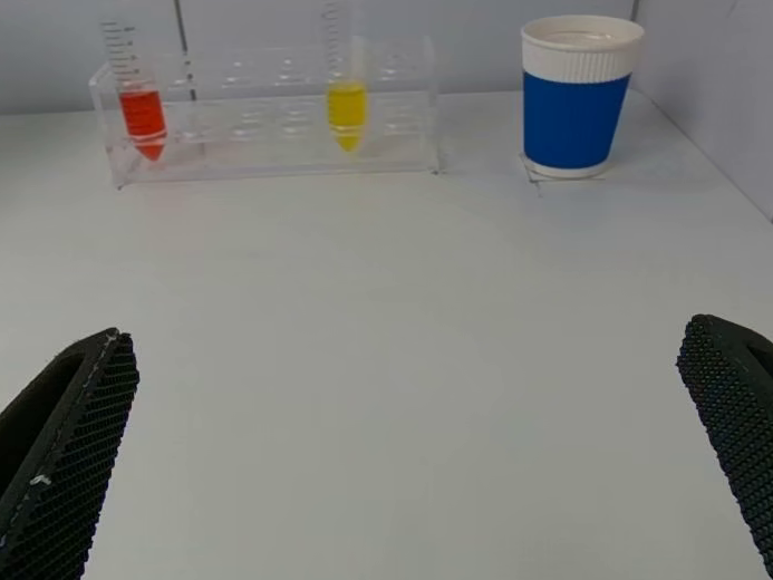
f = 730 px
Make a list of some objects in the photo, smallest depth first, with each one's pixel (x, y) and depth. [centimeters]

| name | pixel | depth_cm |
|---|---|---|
| blue and white cup | [578, 69] | 44.8 |
| clear test tube rack | [243, 113] | 62.9 |

